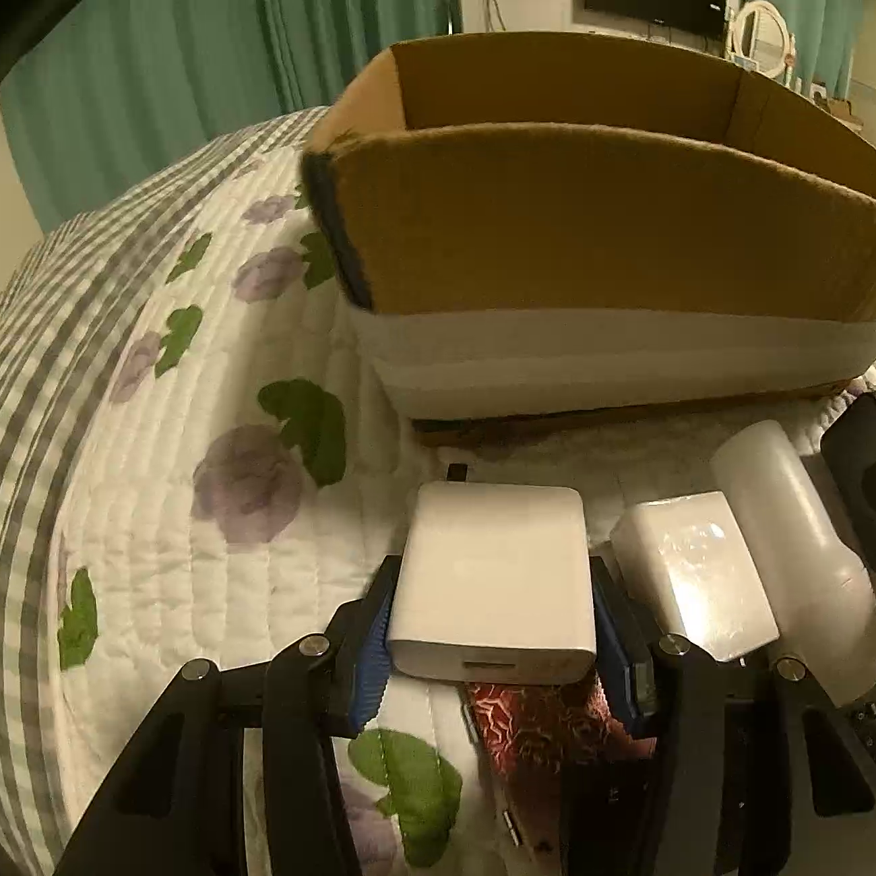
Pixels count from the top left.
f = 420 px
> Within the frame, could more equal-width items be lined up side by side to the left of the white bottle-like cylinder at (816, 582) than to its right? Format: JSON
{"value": "yes"}
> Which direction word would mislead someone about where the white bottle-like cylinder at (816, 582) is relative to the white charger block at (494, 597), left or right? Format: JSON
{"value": "left"}
